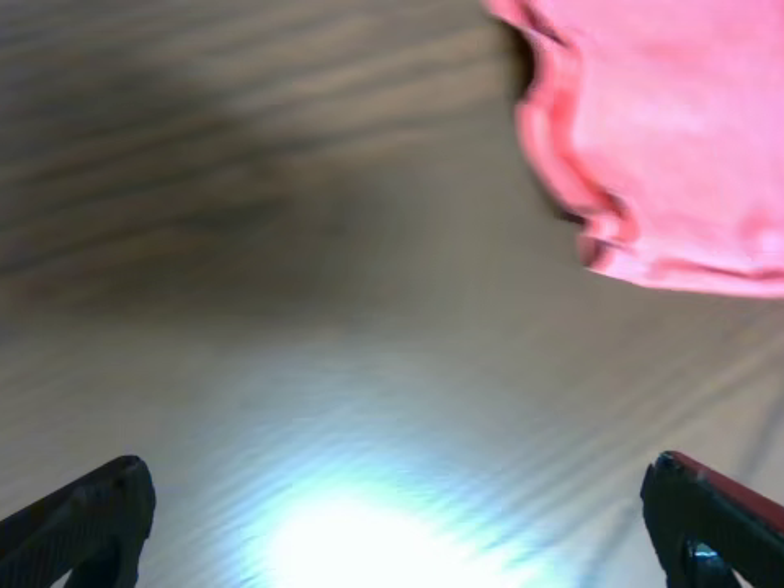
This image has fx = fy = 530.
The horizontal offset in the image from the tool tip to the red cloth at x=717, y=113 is 16 cm to the right.
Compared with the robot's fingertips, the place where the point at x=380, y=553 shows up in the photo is lower.
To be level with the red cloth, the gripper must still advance 20 cm.
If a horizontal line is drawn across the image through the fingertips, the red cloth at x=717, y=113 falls above it.
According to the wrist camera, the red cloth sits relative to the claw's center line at 4 cm up.
